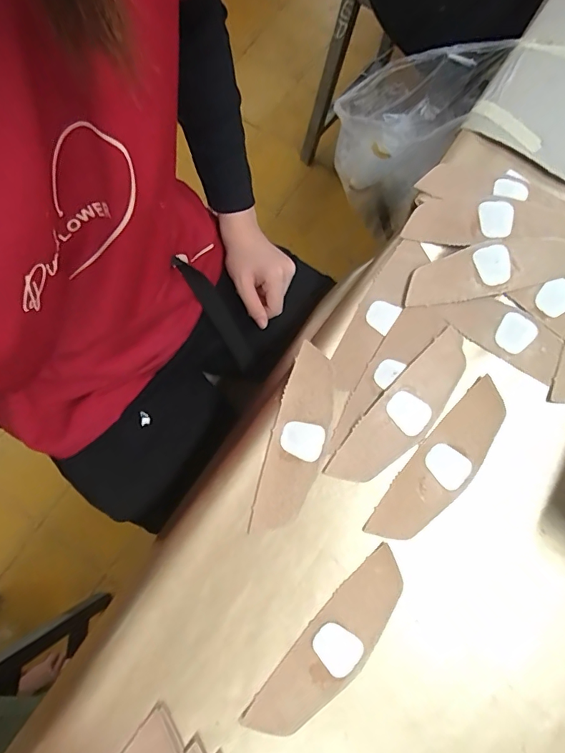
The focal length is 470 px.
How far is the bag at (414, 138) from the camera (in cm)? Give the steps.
Edge pixels: (509, 39), (384, 237)
Actual size ≈ 32.5 cm
Size in pixels = √((509 - 384)² + (237 - 39)²) = 234 px
Distance from the camera = focal length × actual size / size in pixels = 470 × 32.5 / 234 = 65.3 cm
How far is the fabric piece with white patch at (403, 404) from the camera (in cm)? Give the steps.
Edge pixels: (462, 337), (335, 478)
Actual size ≈ 17.8 cm
Size in pixels = √((462 - 335)² + (478 - 337)²) = 190 px
Distance from the camera = focal length × actual size / size in pixels = 470 × 17.8 / 190 = 44.0 cm
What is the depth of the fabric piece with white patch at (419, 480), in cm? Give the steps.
Edge pixels: (498, 390), (379, 537)
Actual size ≈ 17.3 cm
Size in pixels = √((498 - 379)² + (537 - 390)²) = 189 px
Distance from the camera = focal length × actual size / size in pixels = 470 × 17.3 / 189 = 43.0 cm
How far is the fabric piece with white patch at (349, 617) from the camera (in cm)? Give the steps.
Edge pixels: (391, 551), (255, 731)
Actual size ≈ 19.0 cm
Size in pixels = √((391 - 255)² + (731 - 551)²) = 226 px
Distance from the camera = focal length × actual size / size in pixels = 470 × 19.0 / 226 = 39.5 cm
